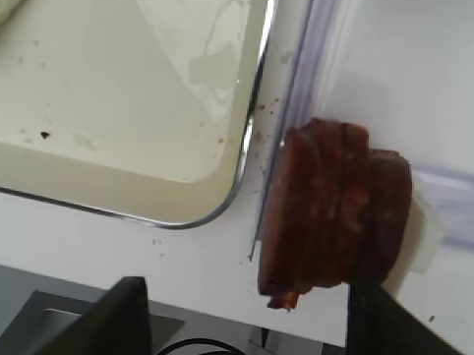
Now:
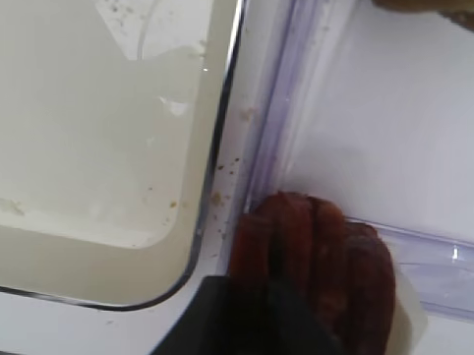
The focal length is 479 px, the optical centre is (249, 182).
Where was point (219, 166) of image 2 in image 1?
[261, 106]
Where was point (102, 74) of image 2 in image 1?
[164, 21]
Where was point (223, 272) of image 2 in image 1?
[261, 205]
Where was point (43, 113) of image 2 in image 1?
[115, 57]
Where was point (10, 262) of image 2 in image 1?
[83, 186]
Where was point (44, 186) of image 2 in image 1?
[113, 123]
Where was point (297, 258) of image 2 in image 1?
[326, 158]
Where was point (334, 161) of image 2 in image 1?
[363, 100]
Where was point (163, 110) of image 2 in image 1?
[214, 53]
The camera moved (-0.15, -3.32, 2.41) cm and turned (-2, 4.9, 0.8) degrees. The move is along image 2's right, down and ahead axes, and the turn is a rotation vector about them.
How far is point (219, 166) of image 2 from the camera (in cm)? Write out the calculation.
Match in image 1: (261, 106)
Lens distortion: small
With the camera's turn undone = (261, 106) rotated by (2, -4.9, -0.8) degrees = (219, 89)
Parallax in y = 89 - 166 = -77 px
Pixels from centre = 89 - 182 = -93 px
Depth = (focal length * move down - pixels from centre * move ahead) / parallax = (479 * (-3.32) - (-93) * 2.41) / (-77) = (-1590.28 - (-224.13)) / (-77) = -1366.15 / (-77) = 17.7 cm
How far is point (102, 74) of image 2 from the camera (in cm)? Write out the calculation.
Match in image 1: (164, 21)
Lens distortion: small
With the camera's turn undone = (164, 21) rotated by (2, -4.9, -0.8) degrees = (117, 0)
Parallax in y = 0 - 74 = -74 px
Pixels from centre = 0 - 182 = -182 px
Depth = (focal length * move down - pixels from centre * move ahead) / parallax = (479 * (-3.32) - (-182) * 2.41) / (-74) = (-1590.28 - (-438.62)) / (-74) = -1151.66 / (-74) = 15.6 cm
